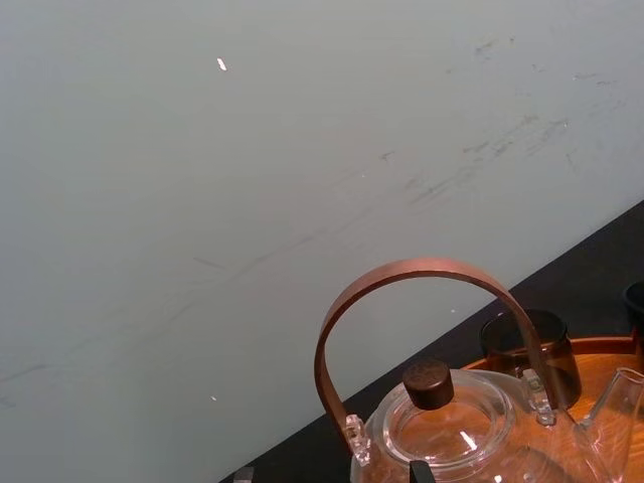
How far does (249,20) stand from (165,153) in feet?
0.479

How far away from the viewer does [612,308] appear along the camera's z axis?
379mm

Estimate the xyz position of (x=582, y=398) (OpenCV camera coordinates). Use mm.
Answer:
(204, 125, 314)

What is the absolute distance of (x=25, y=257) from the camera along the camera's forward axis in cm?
37.3

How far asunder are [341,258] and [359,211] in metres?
0.055

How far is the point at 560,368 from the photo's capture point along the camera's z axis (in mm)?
295

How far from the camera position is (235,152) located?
0.393 m

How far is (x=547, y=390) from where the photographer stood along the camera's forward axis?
197 millimetres

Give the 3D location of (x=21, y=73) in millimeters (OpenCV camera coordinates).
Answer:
(-260, -144, 338)

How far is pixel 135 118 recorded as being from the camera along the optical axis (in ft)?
1.197

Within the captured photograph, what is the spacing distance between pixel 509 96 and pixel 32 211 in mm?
506

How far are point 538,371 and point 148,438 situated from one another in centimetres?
42.3

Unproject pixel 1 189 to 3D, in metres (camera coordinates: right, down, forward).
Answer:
(-0.291, -0.047, 0.355)

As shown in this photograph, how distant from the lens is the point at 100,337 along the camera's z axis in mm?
406

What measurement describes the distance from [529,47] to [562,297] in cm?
28.0

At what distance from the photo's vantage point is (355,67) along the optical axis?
40.0 cm

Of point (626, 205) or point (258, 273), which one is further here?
point (626, 205)

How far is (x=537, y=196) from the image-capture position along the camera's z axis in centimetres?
49.0

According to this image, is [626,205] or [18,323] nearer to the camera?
[18,323]

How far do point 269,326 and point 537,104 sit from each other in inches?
15.84

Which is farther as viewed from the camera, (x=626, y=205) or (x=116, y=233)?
(x=626, y=205)
